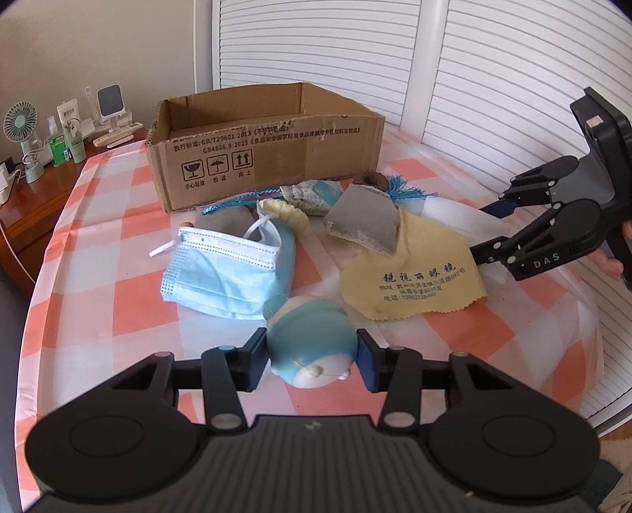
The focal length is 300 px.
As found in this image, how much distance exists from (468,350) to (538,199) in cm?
15.6

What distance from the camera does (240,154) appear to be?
10.04 inches

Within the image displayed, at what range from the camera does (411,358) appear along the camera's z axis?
0.291ft

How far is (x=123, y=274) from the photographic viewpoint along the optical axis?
211 millimetres

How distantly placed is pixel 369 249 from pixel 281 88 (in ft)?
1.192

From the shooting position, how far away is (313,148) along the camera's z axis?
28.4cm

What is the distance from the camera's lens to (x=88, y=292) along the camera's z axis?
0.192m

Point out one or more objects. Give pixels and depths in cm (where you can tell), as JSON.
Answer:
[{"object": "pale blue soft toy", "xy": [308, 336], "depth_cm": 11.9}, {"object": "blue face mask", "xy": [221, 272], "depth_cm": 18.7}, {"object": "wooden side table", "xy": [43, 189]}, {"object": "open cardboard box", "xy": [276, 157], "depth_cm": 27.4}]

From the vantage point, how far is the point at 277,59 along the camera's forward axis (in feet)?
2.127

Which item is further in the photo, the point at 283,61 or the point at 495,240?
the point at 283,61

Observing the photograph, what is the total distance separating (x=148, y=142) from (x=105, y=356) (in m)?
0.183

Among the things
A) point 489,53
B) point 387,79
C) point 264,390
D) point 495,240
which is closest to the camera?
point 264,390

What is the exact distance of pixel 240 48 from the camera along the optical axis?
0.707 meters

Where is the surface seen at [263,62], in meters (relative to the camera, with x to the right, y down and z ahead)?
(-0.139, -0.570, 0.685)

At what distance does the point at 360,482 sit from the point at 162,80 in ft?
3.574

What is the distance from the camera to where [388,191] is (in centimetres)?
30.7

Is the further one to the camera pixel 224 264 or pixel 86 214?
pixel 86 214

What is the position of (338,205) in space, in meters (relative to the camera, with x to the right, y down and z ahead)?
(0.023, -0.052, 0.259)
